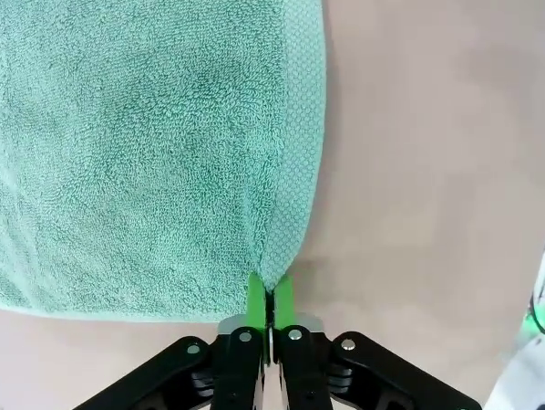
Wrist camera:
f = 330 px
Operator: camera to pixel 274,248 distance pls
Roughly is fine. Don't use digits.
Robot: Fifteen centimetres.
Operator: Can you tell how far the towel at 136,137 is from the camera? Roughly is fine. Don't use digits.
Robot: Fourteen centimetres.
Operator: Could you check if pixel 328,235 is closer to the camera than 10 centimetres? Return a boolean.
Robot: False
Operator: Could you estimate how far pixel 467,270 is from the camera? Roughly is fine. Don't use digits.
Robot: Sixteen centimetres.
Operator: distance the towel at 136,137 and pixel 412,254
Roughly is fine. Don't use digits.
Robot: Fifteen centimetres.
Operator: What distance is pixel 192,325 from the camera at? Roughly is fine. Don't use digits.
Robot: Seventeen centimetres.
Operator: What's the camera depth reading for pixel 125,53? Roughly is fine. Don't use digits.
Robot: Thirteen centimetres.
